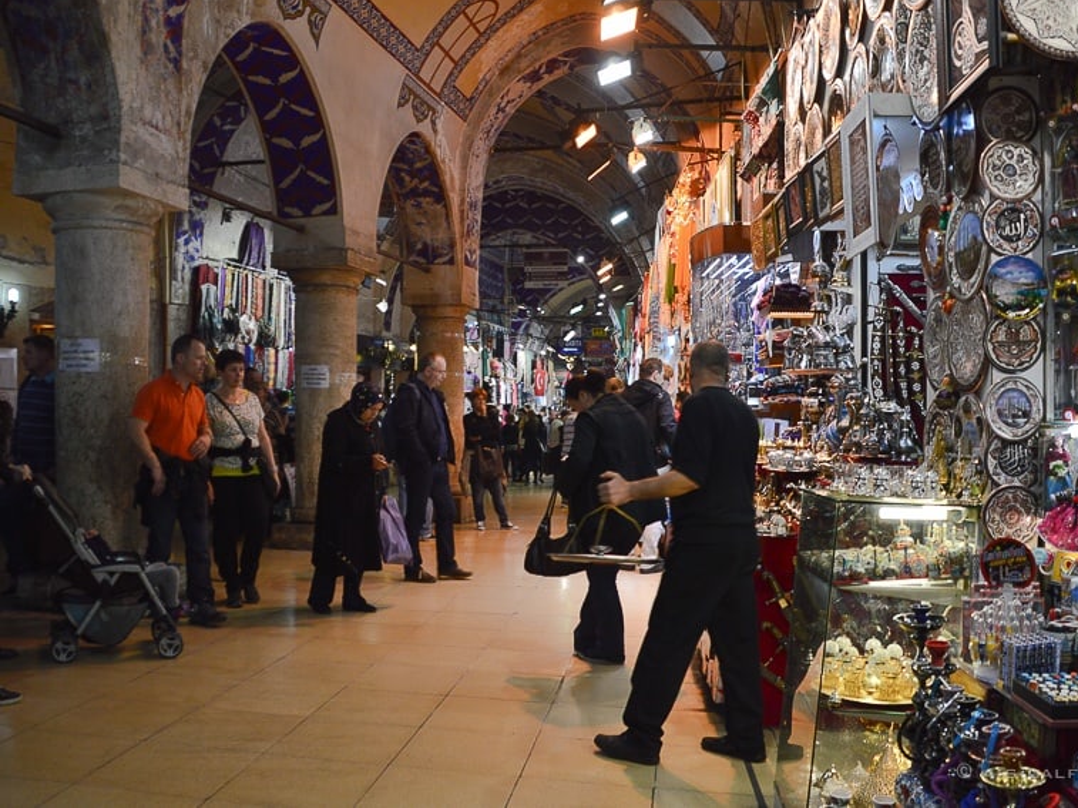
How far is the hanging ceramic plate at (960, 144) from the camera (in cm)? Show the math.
Endpoints: (962, 101), (962, 198)
True span ≈ 37.5 cm
Span in the image = 198 - 101 = 97 px
Focal length ≈ 960 px
Depth = focal length × true span / span in the image = 960 × 37.5 / 97 = 371.1 cm
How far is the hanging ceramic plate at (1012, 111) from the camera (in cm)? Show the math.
Endpoints: (980, 114), (1038, 114)
True span ≈ 21.3 cm
Span in the image = 1038 - 980 = 58 px
Depth = focal length × true span / span in the image = 960 × 21.3 / 58 = 352.6 cm
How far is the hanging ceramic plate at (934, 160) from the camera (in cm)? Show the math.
Endpoints: (931, 129), (934, 200)
True span ≈ 30.5 cm
Span in the image = √((934 - 931)² + (200 - 129)²) = 71 px
Depth = focal length × true span / span in the image = 960 × 30.5 / 71 = 412.4 cm
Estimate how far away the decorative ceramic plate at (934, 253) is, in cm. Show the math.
Endpoints: (930, 205), (934, 290)
True span ≈ 36.2 cm
Span in the image = √((934 - 930)² + (290 - 205)²) = 85 px
Depth = focal length × true span / span in the image = 960 × 36.2 / 85 = 408.8 cm
